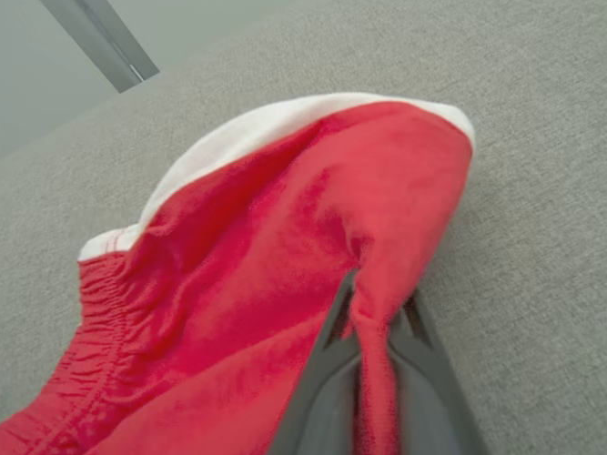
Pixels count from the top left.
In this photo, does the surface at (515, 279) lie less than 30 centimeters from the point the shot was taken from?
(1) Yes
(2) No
(1)
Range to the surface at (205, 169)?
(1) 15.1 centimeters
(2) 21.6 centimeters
(1)
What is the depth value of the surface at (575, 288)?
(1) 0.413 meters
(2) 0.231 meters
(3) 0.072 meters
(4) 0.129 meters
(4)
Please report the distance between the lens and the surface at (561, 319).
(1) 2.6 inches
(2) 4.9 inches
(2)
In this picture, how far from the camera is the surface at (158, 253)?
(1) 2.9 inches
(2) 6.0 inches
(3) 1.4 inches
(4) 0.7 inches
(2)
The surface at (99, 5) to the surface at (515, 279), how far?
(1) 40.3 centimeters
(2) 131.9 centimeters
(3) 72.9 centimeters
(3)
